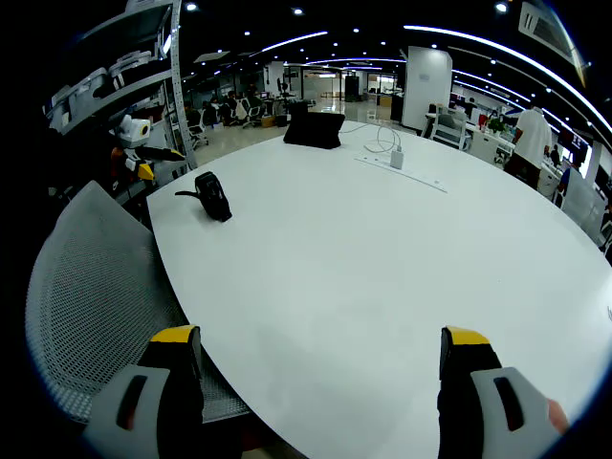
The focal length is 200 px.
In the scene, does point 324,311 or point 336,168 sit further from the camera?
point 336,168

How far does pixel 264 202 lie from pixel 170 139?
1.526 meters

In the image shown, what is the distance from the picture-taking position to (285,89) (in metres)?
4.756

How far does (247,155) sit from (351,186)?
0.436m

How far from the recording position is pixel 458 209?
38.9 centimetres

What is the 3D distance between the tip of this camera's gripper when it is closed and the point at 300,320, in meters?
0.110

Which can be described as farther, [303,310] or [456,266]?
[456,266]

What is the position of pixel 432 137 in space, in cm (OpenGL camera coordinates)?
(170.2, 139.3, -229.8)

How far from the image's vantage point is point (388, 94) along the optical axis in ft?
15.134

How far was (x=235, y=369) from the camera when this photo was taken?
6.98 inches

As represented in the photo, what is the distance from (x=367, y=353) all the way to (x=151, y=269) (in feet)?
1.266

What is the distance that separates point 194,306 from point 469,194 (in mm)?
683

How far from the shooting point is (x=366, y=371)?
17.5 cm

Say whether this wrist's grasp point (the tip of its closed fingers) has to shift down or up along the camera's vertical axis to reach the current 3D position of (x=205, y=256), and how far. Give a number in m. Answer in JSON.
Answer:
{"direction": "up", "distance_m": 0.024}

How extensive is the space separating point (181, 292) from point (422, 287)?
0.354m

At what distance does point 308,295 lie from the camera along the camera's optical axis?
0.833ft

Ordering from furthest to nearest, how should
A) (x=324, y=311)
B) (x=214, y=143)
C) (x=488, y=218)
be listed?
(x=214, y=143), (x=488, y=218), (x=324, y=311)

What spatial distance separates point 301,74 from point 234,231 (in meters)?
6.728

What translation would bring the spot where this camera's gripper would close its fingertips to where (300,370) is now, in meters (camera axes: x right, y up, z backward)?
(-0.017, -0.082, -0.055)

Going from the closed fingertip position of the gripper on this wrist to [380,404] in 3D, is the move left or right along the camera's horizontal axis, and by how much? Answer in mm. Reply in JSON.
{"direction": "right", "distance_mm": 64}

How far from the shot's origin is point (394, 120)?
479.9cm

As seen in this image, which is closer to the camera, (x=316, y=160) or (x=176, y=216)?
(x=176, y=216)

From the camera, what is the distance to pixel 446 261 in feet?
0.920

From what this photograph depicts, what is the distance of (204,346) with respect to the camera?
7.63 inches

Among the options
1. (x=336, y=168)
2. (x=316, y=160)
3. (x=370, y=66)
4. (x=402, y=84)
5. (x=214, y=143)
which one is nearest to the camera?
(x=336, y=168)

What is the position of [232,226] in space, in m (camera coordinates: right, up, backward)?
(-0.154, 0.016, -0.367)

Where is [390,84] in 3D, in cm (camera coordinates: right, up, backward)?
(229.6, 447.2, -451.2)
